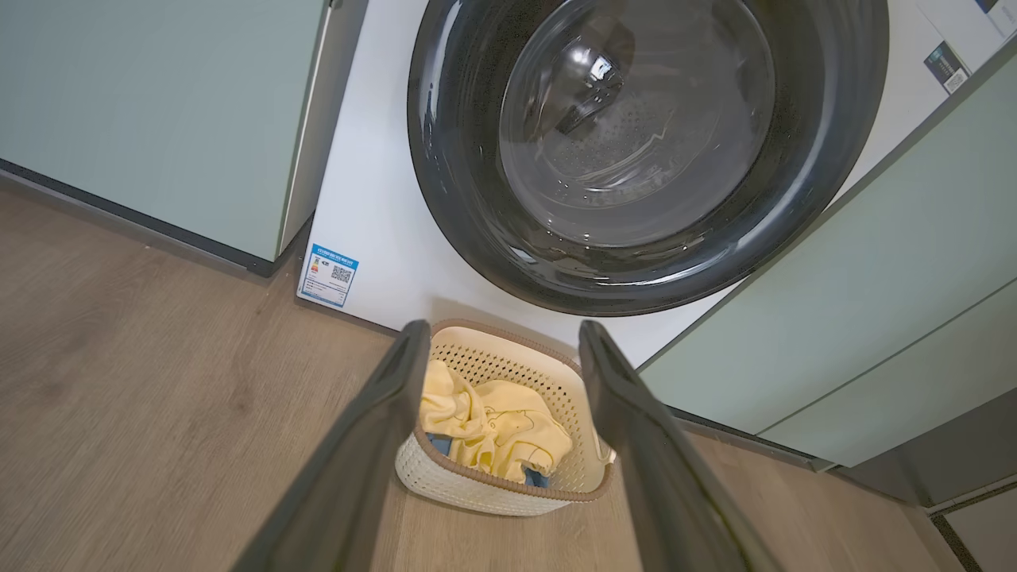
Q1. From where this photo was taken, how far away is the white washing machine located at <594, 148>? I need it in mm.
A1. The white washing machine located at <594, 148> sits about 479 millimetres away.

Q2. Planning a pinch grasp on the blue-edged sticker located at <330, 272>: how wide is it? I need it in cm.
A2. About 6.7 centimetres.

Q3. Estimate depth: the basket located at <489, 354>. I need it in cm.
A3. The basket located at <489, 354> sits about 63.4 centimetres away.

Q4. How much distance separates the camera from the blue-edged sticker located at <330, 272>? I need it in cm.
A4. Depth: 58.8 centimetres.

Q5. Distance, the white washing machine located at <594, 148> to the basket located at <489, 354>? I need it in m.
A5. That's roughly 0.351 metres.

